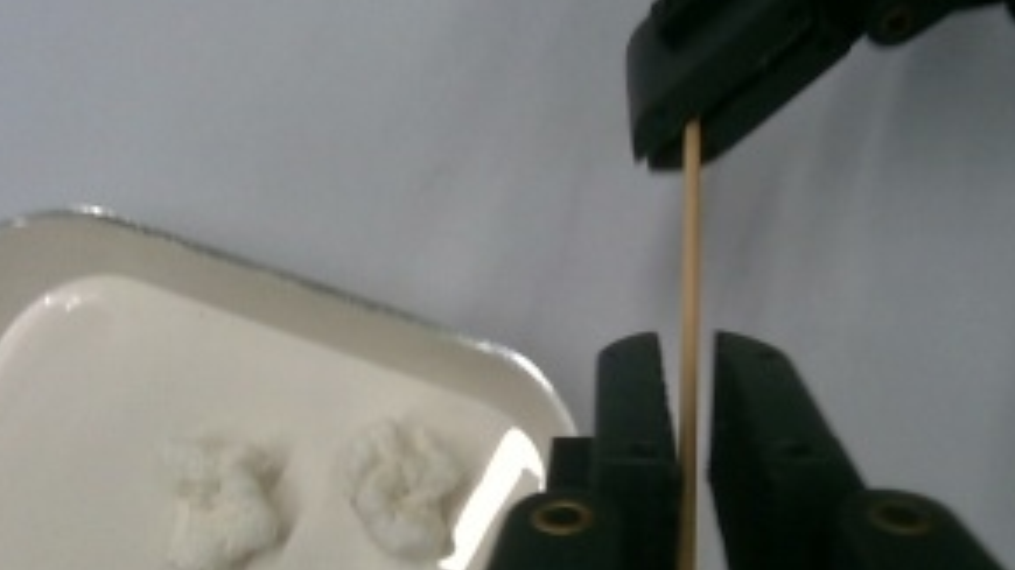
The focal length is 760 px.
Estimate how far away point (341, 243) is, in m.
0.181
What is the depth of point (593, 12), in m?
0.203
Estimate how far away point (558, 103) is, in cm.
19.3
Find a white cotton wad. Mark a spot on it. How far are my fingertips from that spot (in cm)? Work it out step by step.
Where the fingertips would meet: at (674, 397), depth ≈ 11.2 cm
White cotton wad: at (400, 473), depth ≈ 14.8 cm
Forward = object depth - fingertip depth = 14.8 - 11.2 = 3.6 cm
Right of the fingertips ≈ -5.0 cm
Down from the fingertips ≈ 1.7 cm
Straight-line distance = sqrt(forward^2 + right^2 + down^2) = sqrt(3.6^2 + (-5.0)^2 + 1.7^2) = 6.4 cm
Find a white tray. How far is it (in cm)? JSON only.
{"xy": [89, 340], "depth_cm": 17.2}
